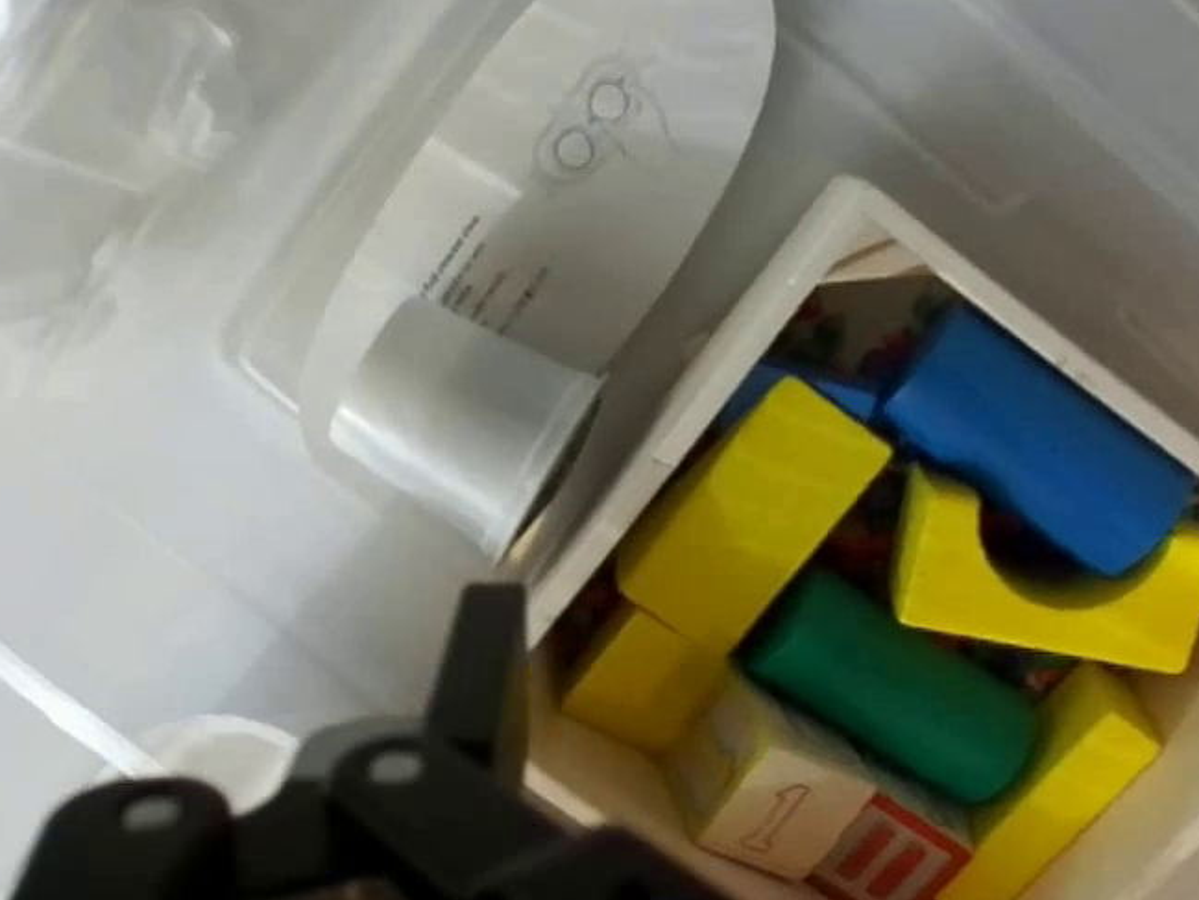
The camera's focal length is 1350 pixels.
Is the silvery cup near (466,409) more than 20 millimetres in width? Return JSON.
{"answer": true}

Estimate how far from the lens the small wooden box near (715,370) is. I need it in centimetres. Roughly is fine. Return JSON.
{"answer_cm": 25}

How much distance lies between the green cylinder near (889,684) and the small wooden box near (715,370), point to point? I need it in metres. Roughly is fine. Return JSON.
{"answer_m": 0.09}

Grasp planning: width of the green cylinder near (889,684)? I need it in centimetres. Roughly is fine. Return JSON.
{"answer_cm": 3}

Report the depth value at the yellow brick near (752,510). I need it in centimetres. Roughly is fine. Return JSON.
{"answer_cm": 29}

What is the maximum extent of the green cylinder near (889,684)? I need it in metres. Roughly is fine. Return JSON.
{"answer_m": 0.07}

